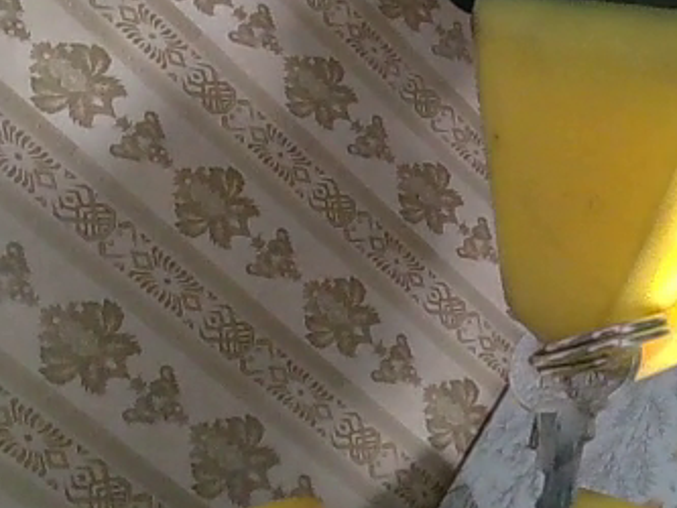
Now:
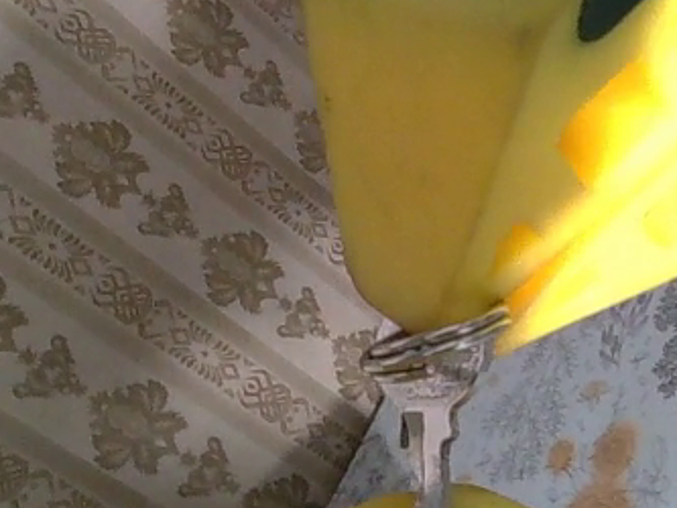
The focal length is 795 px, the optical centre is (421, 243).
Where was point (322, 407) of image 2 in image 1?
[410, 453]
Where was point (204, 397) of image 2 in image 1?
[297, 435]
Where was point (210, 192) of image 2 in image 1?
[314, 237]
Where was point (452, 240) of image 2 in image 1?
moved
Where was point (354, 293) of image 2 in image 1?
[447, 343]
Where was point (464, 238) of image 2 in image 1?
moved
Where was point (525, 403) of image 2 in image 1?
[615, 460]
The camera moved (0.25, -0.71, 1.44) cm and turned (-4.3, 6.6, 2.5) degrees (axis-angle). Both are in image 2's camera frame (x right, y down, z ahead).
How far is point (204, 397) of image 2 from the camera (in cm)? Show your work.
Match in image 1: (297, 435)
Lens distortion: small
Corrected for the turn = (297, 435) rotated by (4.3, -6.6, -2.5) degrees = (211, 384)
Parallax in y = 384 - 397 = -13 px
Pixels from centre = 384 - 243 = 141 px
Depth = (focal length × move down - pixels from centre × move ahead) / parallax = (795 × (-0.71) - 141 × 1.44) / (-13) = (-564.45 - 203.04) / (-13) = -767.49 / (-13) = 59.0 cm
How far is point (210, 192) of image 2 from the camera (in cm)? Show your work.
Match in image 1: (314, 237)
Lens distortion: small
Corrected for the turn = (314, 237) rotated by (4.3, -6.6, -2.5) degrees = (217, 183)
Parallax in y = 183 - 192 = -9 px, too small to triangulate
Depth by eye ≈ 63.0 cm
